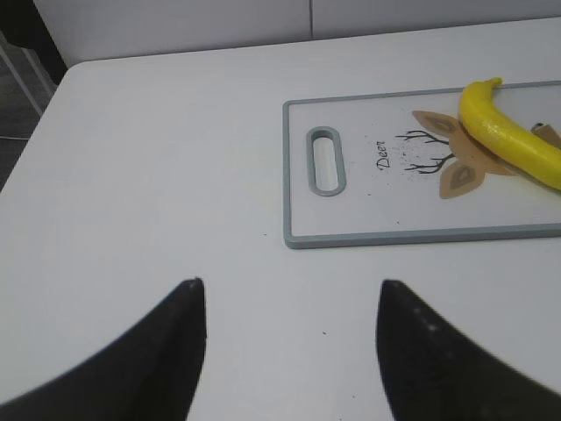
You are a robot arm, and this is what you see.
1. The point at x=332, y=238 vs the point at x=265, y=361: is the first one farther from the camera? Answer in JSON.
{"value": true}
2. The point at x=337, y=386 vs the board at x=369, y=211: is the first one farther from the camera? Answer in JSON.
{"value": false}
3. The point at x=115, y=107 vs the point at x=477, y=291: is the first one farther from the camera? Answer in JSON.
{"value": true}
4. The point at x=537, y=317 vs the point at x=276, y=36: is the first one farther from the camera? Answer in JSON.
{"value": false}
5. Please give distance of the board at x=369, y=211 from the point at x=477, y=291. Measure in cm. Answer in JSON.
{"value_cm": 11.9}
6. Say how far the point at x=276, y=36 is from the point at x=537, y=317. Measure in cm. Answer in JSON.
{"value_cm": 52.1}
